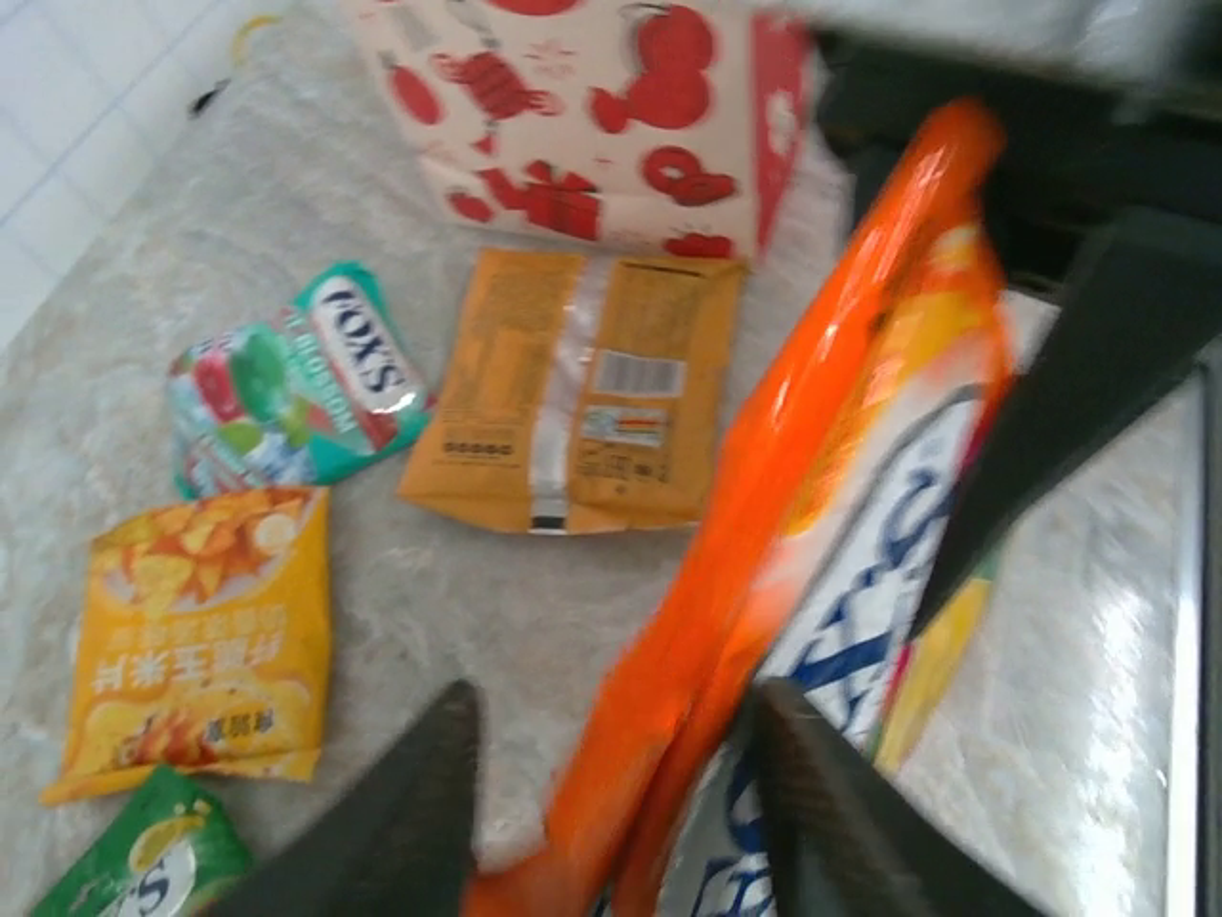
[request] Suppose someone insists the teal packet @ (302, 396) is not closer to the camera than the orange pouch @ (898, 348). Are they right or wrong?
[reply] Right
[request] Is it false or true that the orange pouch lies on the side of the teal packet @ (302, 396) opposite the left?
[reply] True
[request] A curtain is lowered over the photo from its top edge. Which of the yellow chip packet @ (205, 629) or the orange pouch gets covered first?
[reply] The orange pouch
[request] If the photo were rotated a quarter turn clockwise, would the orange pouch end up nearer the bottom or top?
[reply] Bottom
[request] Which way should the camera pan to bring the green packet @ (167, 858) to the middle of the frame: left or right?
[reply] Left
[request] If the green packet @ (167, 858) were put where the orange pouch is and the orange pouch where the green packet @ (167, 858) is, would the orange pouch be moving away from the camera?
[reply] Yes
